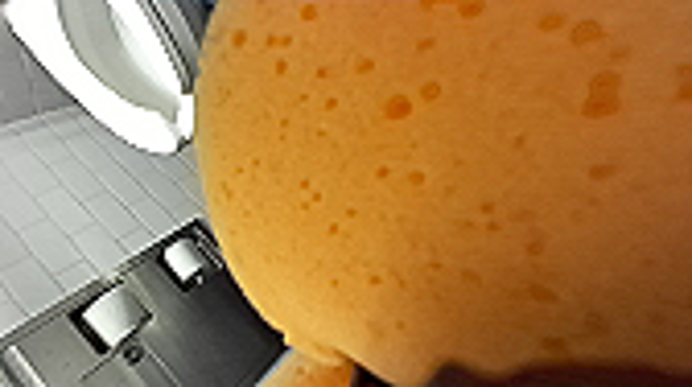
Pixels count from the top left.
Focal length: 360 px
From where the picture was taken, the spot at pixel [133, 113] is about 29.5 in away.
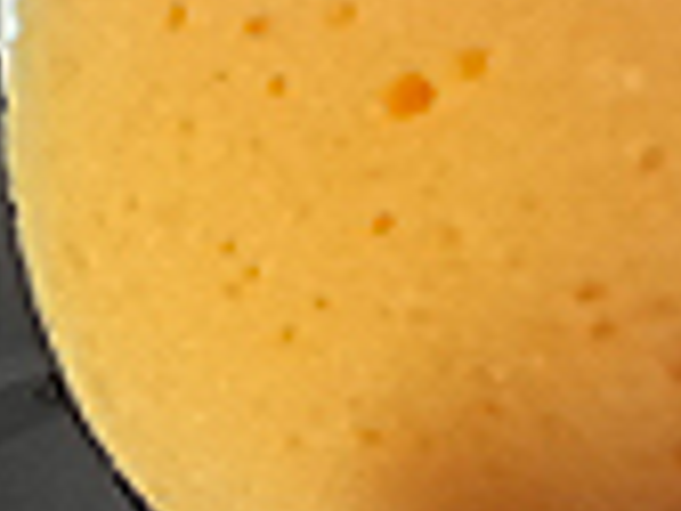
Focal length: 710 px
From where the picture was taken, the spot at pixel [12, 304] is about 33.9 in away.
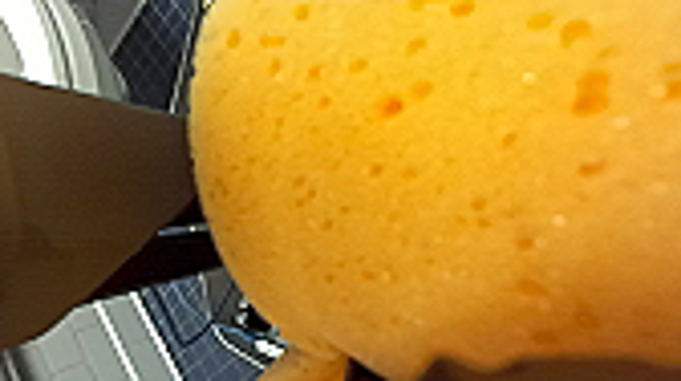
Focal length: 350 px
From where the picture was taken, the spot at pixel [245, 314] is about 18.5 in away.
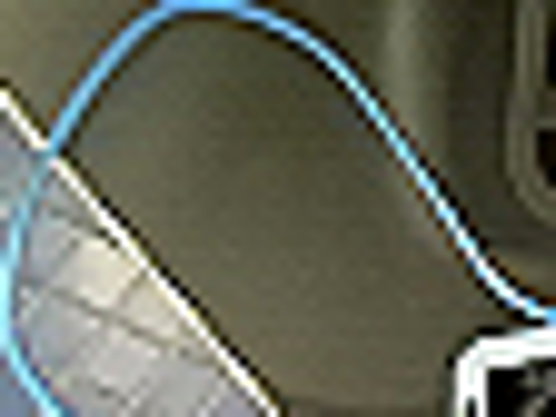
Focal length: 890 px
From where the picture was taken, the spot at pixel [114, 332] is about 26.0 in away.
